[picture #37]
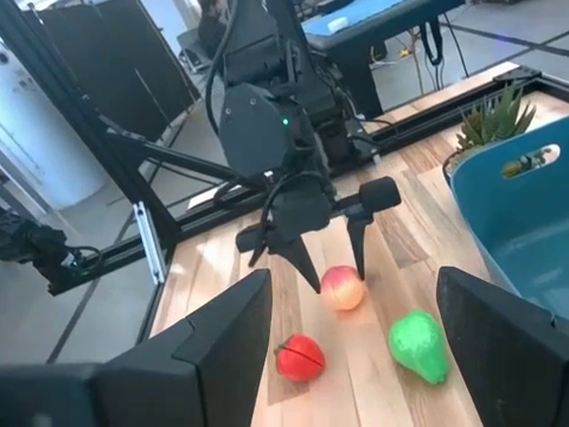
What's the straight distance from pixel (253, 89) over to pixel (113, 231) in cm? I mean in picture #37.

305.1 centimetres

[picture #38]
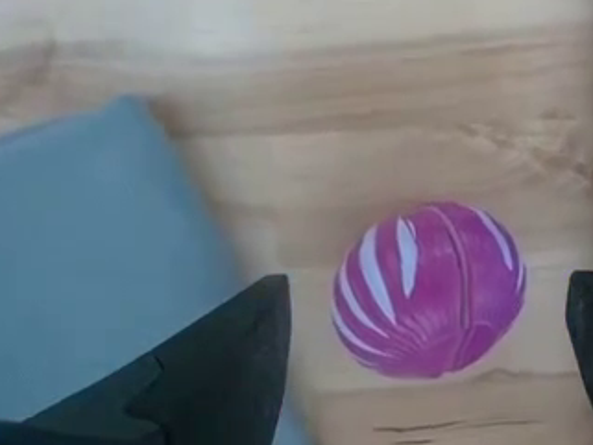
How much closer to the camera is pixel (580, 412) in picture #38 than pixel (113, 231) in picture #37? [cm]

287.4 centimetres

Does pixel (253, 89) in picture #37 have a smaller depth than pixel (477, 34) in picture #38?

no

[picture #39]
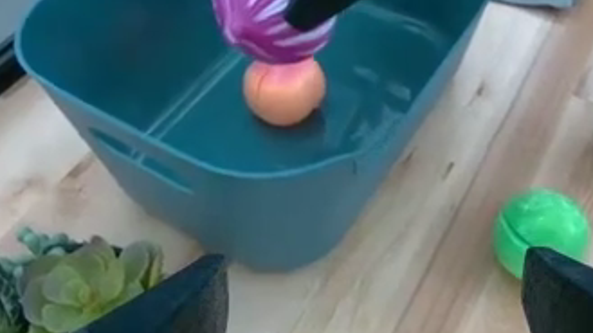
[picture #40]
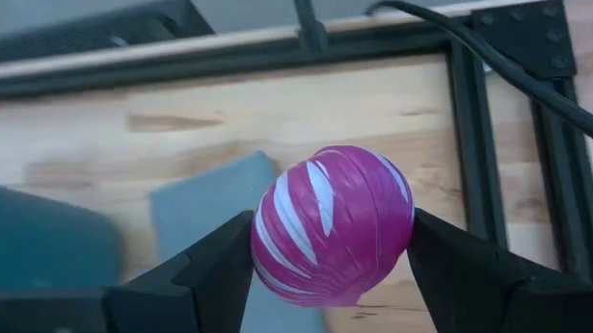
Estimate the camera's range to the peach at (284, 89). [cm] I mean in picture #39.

37.4 centimetres

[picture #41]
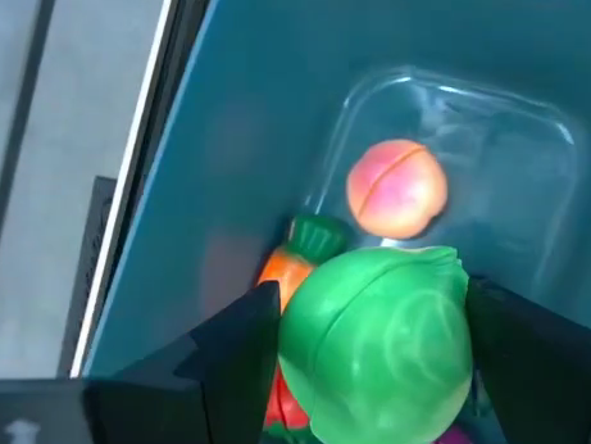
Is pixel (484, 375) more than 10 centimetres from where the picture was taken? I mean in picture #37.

no

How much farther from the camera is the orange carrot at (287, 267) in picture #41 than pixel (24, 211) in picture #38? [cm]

6.5 centimetres

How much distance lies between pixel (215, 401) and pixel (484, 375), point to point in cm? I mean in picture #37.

5.5 centimetres

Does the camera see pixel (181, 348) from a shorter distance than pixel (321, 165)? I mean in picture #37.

yes

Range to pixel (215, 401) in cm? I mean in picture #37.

6.6 centimetres

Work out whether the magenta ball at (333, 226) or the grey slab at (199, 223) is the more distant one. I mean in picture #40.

the grey slab

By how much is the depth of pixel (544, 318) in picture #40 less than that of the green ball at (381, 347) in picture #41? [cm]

4.2 centimetres

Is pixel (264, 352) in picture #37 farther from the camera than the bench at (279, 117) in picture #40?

no

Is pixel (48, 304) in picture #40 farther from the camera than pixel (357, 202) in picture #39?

no

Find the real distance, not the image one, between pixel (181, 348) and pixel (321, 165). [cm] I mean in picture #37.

33.2 centimetres

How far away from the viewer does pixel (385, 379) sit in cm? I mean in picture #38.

20.2 centimetres

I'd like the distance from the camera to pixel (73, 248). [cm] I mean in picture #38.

17.5 centimetres

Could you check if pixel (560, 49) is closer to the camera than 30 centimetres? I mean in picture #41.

yes

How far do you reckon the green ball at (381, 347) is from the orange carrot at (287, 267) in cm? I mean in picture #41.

14.7 centimetres

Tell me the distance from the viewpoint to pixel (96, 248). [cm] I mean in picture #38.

17.6 centimetres

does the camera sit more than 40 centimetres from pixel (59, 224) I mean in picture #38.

no

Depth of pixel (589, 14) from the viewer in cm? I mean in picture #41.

15.4 centimetres

